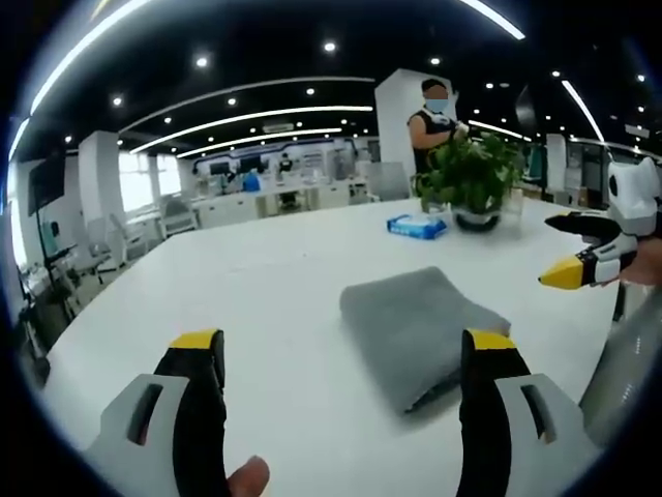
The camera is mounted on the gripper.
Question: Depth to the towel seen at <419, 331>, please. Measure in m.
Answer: ~0.21 m

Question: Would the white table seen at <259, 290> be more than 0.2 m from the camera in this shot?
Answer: Yes

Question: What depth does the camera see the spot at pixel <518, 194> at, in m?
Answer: ~0.51 m

